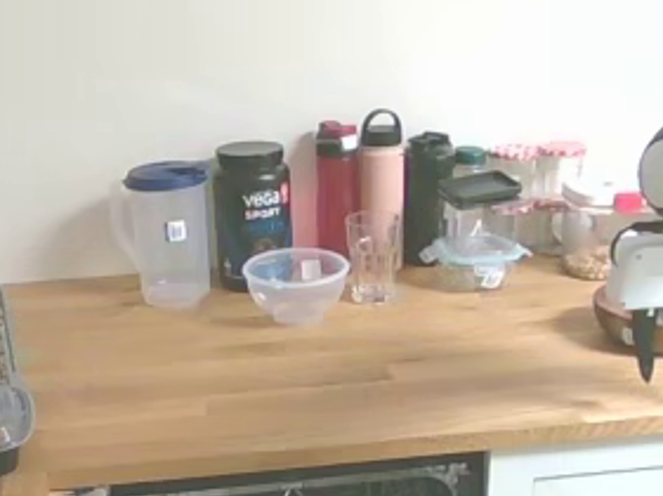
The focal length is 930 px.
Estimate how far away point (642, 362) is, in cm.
107.7
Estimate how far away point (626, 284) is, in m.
1.02
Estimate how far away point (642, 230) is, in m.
1.01
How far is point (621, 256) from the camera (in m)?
1.01
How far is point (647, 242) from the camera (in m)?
1.01
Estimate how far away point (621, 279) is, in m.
1.01
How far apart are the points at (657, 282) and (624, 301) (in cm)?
4.0
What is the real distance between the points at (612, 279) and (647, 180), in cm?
16.8
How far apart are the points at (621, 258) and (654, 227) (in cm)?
4.7
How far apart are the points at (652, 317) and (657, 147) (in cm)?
23.9
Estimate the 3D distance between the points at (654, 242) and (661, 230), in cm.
1.5
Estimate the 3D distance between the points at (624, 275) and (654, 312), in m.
0.07
